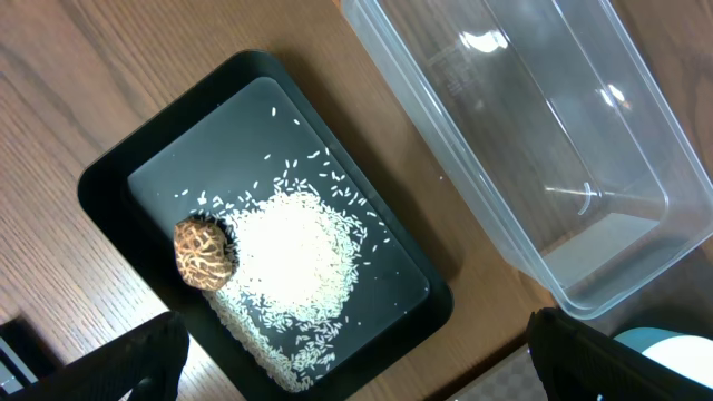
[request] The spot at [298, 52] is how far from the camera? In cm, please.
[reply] 31.5 cm
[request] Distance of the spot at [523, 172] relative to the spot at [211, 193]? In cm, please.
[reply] 28.3 cm
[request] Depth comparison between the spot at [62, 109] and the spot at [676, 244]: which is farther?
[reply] the spot at [62, 109]
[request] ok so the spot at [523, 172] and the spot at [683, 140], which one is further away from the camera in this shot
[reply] the spot at [523, 172]
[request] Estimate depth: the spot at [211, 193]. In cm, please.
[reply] 31.6 cm
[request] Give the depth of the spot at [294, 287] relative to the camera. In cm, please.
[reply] 32.7 cm
